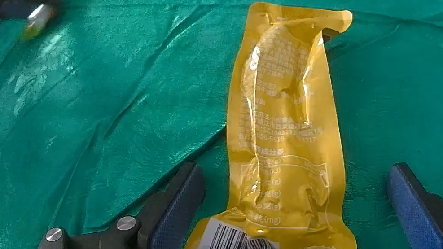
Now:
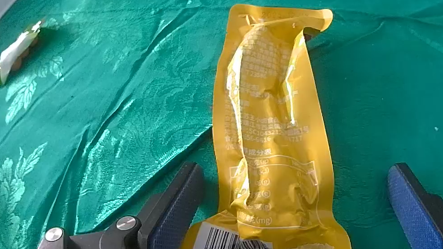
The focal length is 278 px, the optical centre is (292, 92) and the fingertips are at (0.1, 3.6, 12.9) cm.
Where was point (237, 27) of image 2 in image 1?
[255, 25]
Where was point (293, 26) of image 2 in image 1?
[312, 26]
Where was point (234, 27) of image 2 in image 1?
[252, 25]
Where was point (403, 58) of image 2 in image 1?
[419, 61]
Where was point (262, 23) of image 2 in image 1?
[281, 22]
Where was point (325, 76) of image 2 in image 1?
[341, 77]
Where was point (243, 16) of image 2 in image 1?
[263, 15]
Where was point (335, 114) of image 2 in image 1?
[350, 115]
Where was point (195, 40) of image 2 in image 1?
[211, 37]
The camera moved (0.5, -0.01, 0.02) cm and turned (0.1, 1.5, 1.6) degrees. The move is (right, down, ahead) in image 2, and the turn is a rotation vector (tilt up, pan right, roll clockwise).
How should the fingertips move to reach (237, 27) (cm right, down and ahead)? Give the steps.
In image 1: (255, 25)
Lens distortion: small
Corrected for the turn = (255, 25) rotated by (-0.1, -1.5, -1.6) degrees = (246, 26)
Disparity in x = 246 − 237 = 9 px, too small to triangulate
Depth by eye ≈ 15.1 cm
Right of the camera ≈ -3.1 cm
Down from the camera ≈ -3.7 cm
Offset = (right, down, depth) − fingertips = (-3.1, -3.7, 15.1) − (0.1, 3.6, 12.9) = (-3.2, -7.3, 2.2) cm
Between the fingers? no
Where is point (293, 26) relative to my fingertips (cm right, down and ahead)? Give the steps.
In image 1: (312, 26)
Lens distortion: small
Corrected for the turn = (312, 26) rotated by (-0.1, -1.5, -1.6) degrees = (303, 26)
Disparity in x = 303 − 293 = 10 px
Pixels from centre = 303 − 292 = 11 px
Depth = (focal length × move right − pixels from centre × move ahead) ÷ disparity = (278 × 0.5 − 11 × 0.02) ÷ 10 = (139 − 0.22) ÷ 10 = 138.78 ÷ 10 = 13.9 cm
Right of the camera = (x − centre x) × depth ÷ focal length = (293 − 292) × 13.9 ÷ 278 = 0.1 cm
Down from the camera = (y − centre y) × depth ÷ focal length = (26 − 92) × 13.9 ÷ 278 = -3.3 cm
Offset = (right, down, depth) − fingertips = (0.1, -3.3, 13.9) − (0.1, 3.6, 12.9) = (0.0, -6.9, 1.0) cm
Between the fingers? no
